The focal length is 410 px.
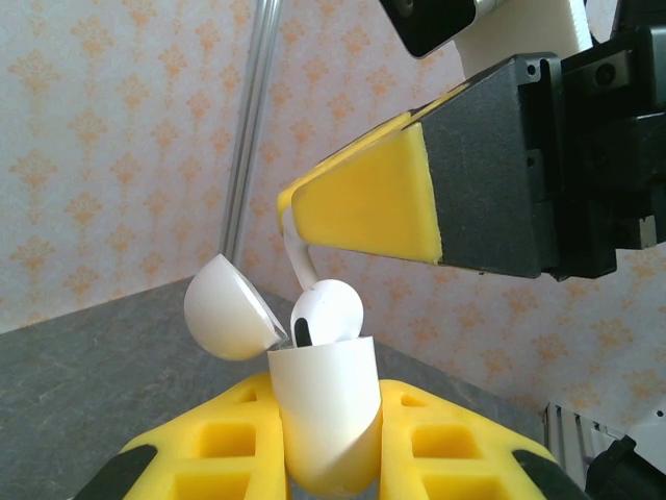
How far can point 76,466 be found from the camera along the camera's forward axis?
0.400m

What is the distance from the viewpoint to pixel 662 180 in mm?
107

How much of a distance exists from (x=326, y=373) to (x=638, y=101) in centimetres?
10.9

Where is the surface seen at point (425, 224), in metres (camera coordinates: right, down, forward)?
(0.024, -0.006, 0.101)

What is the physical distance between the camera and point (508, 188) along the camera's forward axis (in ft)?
0.352

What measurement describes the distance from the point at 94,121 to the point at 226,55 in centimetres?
29.8

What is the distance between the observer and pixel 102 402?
1.588 feet

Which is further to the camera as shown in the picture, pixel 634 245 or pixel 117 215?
pixel 117 215

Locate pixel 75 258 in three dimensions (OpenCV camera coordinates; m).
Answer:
(-0.406, 0.013, 0.653)

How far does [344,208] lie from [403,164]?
1.9 cm

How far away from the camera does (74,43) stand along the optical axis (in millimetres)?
546

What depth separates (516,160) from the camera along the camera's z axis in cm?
10.7

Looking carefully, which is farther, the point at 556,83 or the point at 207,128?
the point at 207,128

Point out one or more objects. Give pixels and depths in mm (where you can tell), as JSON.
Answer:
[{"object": "upright white charging case", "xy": [325, 411], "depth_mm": 77}, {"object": "white earbud", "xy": [326, 310]}]

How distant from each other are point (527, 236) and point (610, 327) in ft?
2.244

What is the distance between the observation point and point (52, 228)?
603 millimetres

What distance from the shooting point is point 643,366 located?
0.640m

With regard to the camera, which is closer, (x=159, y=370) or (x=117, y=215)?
(x=159, y=370)
